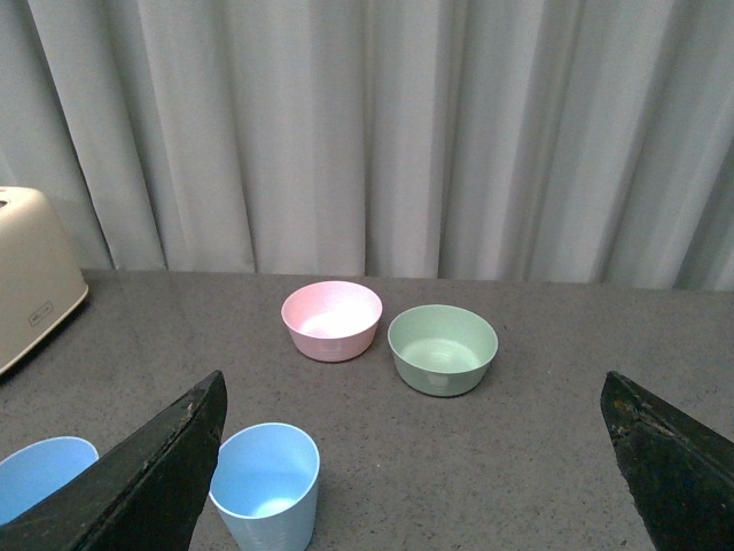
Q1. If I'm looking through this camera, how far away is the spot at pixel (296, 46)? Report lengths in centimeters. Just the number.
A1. 54

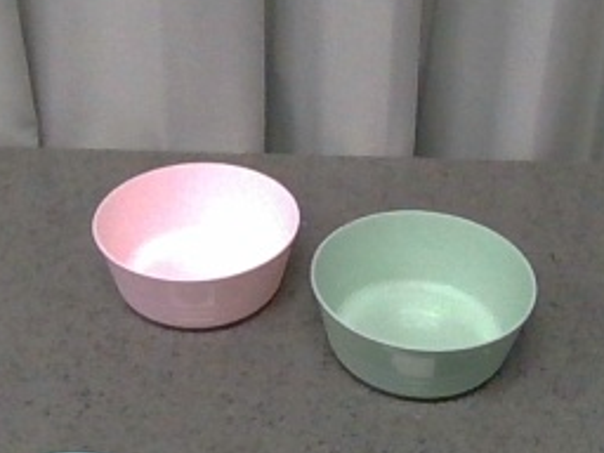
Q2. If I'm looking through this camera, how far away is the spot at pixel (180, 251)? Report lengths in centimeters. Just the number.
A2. 59

